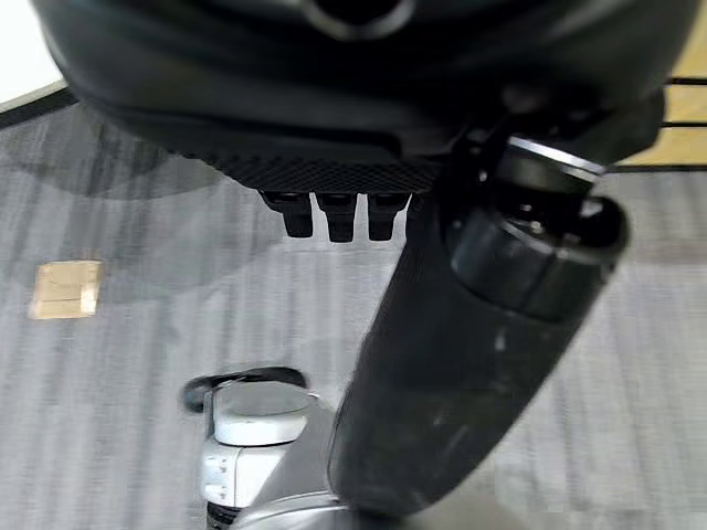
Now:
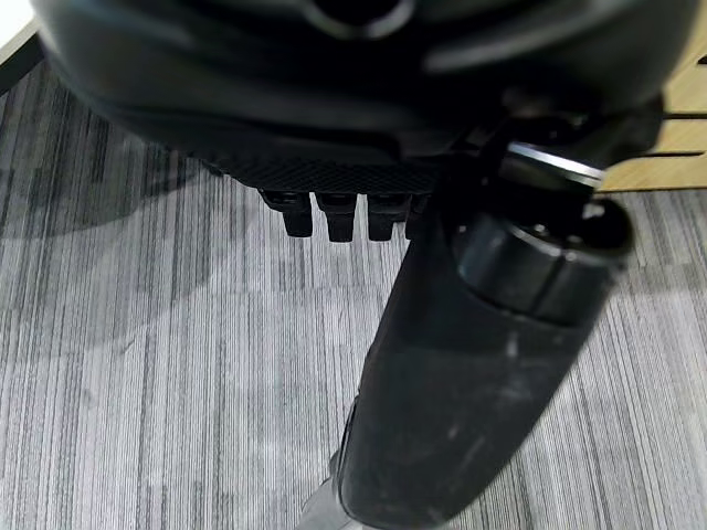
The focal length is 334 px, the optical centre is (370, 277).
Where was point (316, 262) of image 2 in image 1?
hidden
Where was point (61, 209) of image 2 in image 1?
[157, 176]
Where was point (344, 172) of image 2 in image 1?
on the gripper
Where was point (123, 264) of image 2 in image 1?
[210, 224]
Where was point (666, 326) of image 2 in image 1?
out of view
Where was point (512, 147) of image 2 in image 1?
on the gripper
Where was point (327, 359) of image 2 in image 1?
hidden
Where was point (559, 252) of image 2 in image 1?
on the gripper
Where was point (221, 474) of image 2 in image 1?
hidden
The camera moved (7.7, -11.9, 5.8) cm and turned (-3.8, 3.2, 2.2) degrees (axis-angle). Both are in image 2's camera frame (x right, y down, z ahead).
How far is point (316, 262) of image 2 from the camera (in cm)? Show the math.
Same point in image 1: hidden, so can't triangulate
Depth ≈ 64.7 cm
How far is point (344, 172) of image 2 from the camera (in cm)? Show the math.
Same point in image 1: it moves with the camera, so can't triangulate
Depth ≈ 7.1 cm
